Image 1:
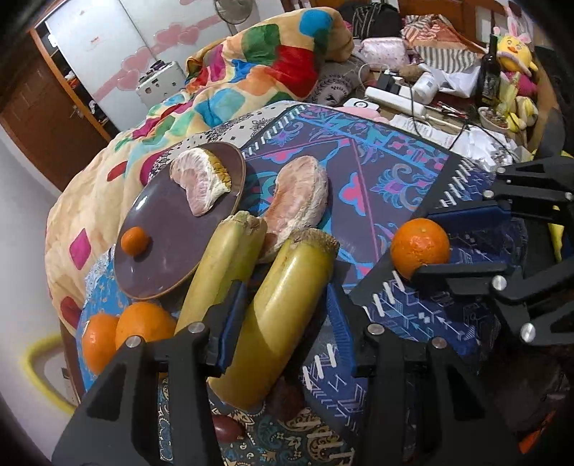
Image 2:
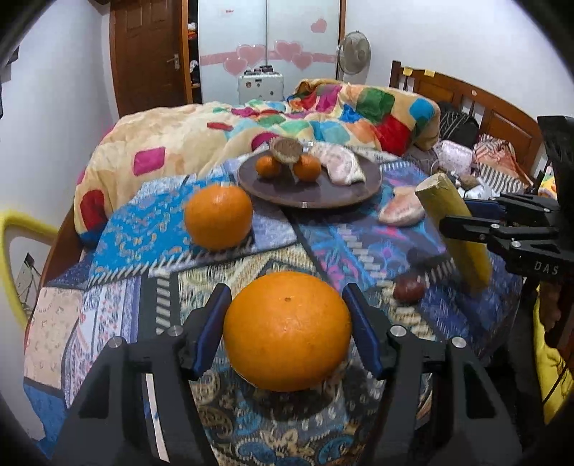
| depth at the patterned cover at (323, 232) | 0.219 metres. |
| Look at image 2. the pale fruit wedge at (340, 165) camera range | 0.289 metres. |
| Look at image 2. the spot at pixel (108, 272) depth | 0.176 metres. |
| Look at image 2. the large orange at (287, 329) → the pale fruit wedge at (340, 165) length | 0.256 metres. |
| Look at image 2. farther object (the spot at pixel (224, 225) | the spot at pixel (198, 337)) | The spot at pixel (224, 225). |
